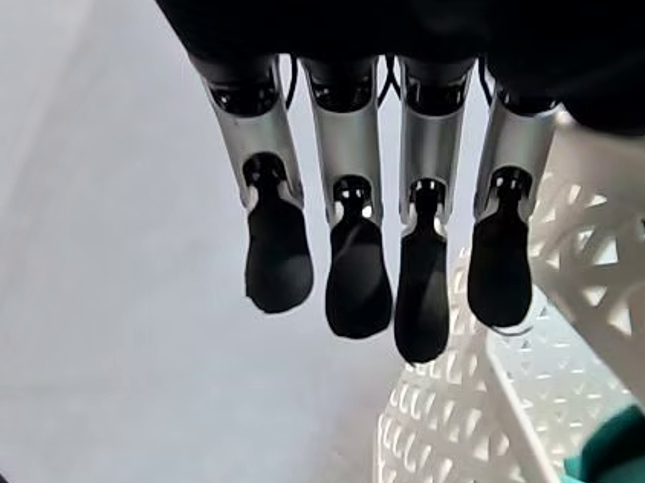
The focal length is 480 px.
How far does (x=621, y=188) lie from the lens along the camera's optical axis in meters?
0.11

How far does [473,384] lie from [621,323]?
6.4 cm

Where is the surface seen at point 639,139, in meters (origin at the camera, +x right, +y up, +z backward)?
(0.067, 0.022, -0.094)

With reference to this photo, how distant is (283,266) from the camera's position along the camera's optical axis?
0.361 ft

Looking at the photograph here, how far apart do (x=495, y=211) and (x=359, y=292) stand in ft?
0.12

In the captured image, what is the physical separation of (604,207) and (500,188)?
0.112 feet

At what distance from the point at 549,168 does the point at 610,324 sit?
56mm

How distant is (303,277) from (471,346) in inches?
3.49

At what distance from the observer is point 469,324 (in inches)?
7.14

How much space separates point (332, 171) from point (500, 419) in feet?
0.28

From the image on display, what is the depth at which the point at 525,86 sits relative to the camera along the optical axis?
0.233 feet

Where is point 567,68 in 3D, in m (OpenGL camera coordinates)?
(0.034, 0.024, -0.063)

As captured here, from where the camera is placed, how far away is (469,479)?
132 millimetres

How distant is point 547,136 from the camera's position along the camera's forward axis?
0.10 m

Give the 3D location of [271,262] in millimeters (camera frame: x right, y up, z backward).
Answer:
(-11, -5, -110)

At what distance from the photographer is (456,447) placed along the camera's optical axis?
14.8 centimetres

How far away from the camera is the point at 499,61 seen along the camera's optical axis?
67mm

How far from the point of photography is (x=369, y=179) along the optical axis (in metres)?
0.12
